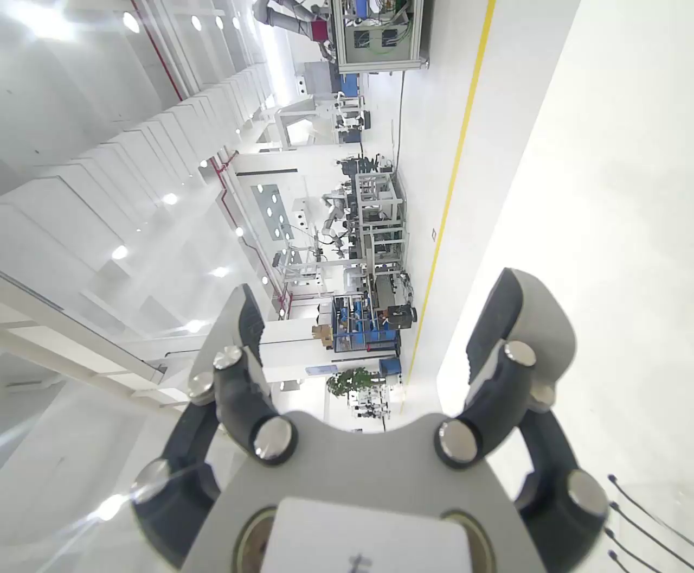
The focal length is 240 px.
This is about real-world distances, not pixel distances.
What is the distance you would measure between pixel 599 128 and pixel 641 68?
0.04 m

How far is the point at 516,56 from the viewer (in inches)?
47.74

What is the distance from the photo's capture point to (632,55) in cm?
18.6

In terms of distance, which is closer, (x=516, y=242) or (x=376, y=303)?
(x=516, y=242)

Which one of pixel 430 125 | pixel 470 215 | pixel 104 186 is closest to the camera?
pixel 470 215

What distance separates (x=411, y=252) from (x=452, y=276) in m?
1.65

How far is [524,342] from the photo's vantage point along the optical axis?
79 mm

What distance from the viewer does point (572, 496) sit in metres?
0.06

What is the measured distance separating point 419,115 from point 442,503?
11.138 feet

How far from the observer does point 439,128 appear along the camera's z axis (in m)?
2.28

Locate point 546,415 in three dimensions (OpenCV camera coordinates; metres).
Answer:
(0.055, 0.046, 0.075)

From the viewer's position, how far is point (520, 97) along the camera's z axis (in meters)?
1.22

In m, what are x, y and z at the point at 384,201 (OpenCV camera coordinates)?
(0.259, -1.066, 3.894)

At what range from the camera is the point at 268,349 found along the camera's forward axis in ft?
17.37

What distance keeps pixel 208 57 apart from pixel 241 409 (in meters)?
7.16

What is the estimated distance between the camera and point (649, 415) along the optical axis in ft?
0.64

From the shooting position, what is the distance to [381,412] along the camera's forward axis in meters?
5.99

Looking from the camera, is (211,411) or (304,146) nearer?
(211,411)

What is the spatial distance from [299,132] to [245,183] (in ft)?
6.39

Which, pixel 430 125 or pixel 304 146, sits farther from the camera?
pixel 304 146

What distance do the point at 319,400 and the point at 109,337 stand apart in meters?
4.64

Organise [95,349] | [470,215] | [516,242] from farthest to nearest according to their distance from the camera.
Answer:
[95,349] → [470,215] → [516,242]

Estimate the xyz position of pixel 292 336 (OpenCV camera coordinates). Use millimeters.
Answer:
(-1711, 1556, 5464)
